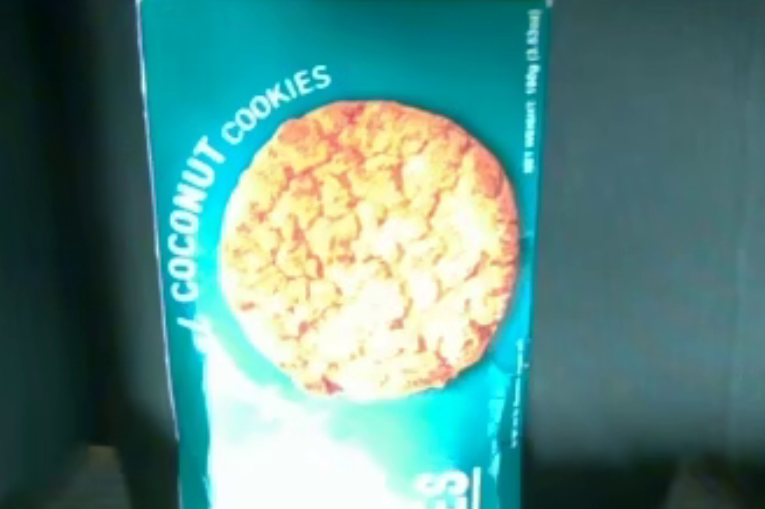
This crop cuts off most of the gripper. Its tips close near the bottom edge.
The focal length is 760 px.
how much further does the gripper need to advance to be level with the teal biscuit box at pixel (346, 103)
Measure in centimeters. Digits only.
Answer:
6.9
In the wrist camera image, what side-to-side and up-down translation aligns the tool tip with the teal biscuit box in centimeters? Digits only. Positive means left and down.
Answer:
[0.8, -2.9]
